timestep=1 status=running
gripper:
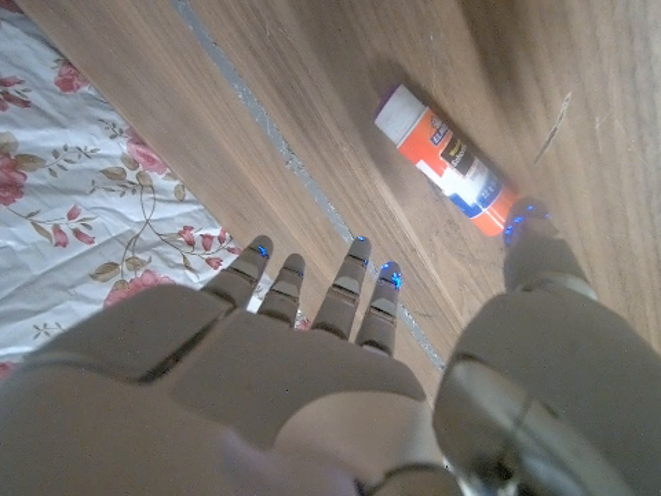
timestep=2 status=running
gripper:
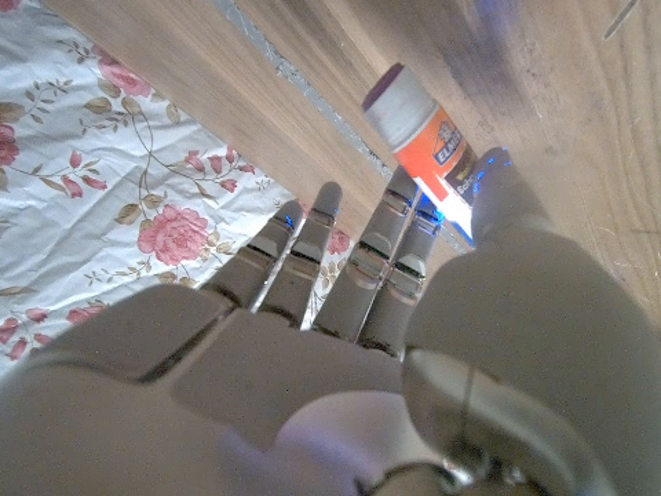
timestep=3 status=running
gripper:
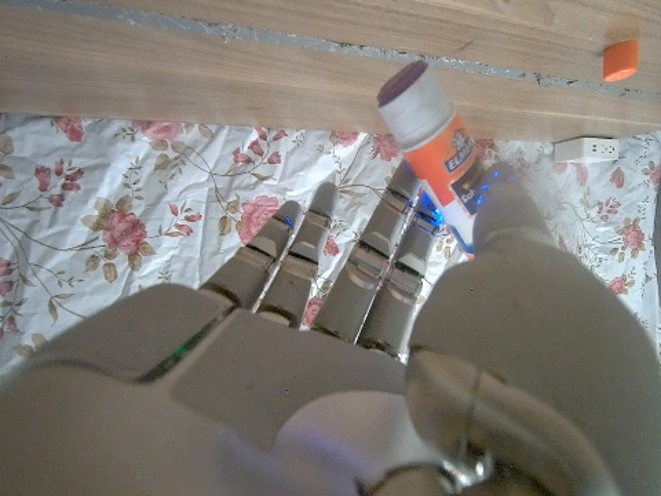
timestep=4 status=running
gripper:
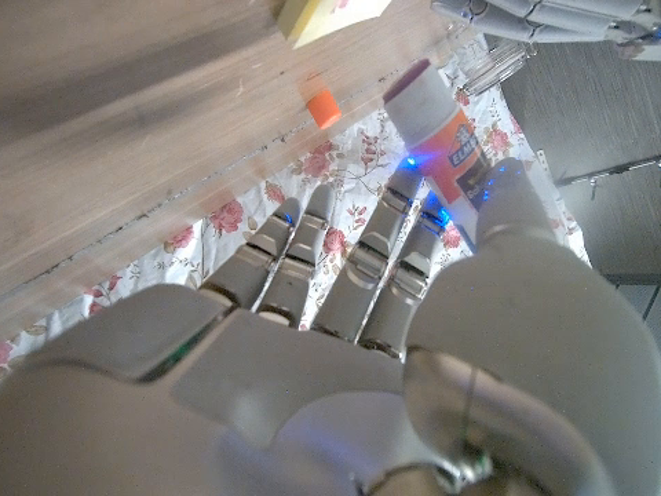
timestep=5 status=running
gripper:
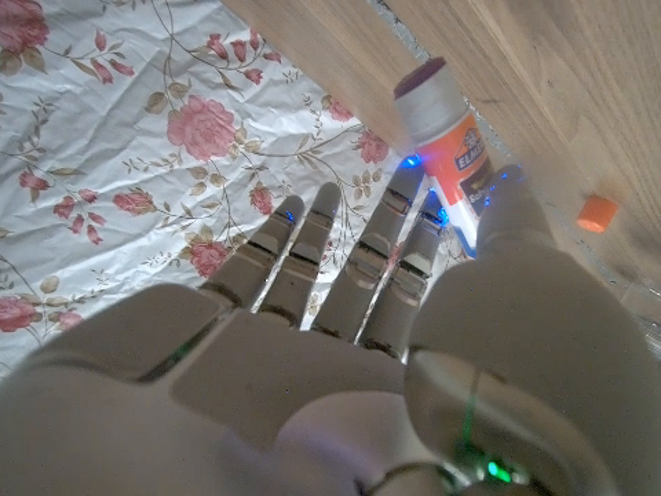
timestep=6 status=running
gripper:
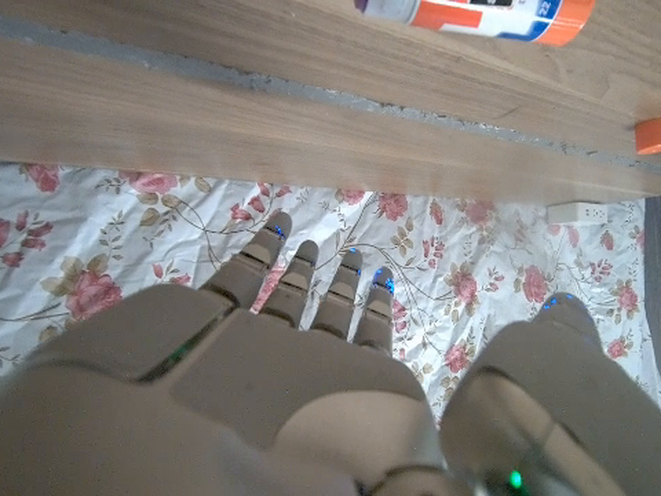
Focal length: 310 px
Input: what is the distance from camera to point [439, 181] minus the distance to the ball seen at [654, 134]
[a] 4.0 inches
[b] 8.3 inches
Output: [b]
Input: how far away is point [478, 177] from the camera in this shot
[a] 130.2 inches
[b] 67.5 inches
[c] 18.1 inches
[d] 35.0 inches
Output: [c]
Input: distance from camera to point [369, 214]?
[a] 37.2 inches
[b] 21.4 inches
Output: [b]
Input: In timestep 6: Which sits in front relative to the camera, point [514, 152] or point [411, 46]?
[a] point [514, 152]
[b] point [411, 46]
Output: [b]
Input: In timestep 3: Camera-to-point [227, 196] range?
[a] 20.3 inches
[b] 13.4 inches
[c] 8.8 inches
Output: [a]
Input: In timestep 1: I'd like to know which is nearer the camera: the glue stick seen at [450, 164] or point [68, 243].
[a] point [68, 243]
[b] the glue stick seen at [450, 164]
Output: [b]
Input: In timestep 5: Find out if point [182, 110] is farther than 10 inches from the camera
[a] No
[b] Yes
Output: [b]
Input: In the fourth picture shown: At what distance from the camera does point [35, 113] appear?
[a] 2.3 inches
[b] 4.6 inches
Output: [b]
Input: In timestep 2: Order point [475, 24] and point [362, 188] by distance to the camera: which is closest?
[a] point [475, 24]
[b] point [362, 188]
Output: [a]
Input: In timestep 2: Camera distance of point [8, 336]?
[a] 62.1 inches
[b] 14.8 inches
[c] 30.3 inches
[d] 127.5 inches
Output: [b]
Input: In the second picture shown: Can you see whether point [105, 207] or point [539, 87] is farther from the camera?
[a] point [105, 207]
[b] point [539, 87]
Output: [a]
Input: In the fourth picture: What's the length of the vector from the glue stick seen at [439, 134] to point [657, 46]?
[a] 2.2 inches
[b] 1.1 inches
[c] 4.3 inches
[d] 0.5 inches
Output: [c]
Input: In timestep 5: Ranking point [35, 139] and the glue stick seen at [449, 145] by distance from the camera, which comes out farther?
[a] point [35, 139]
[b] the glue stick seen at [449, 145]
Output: [a]
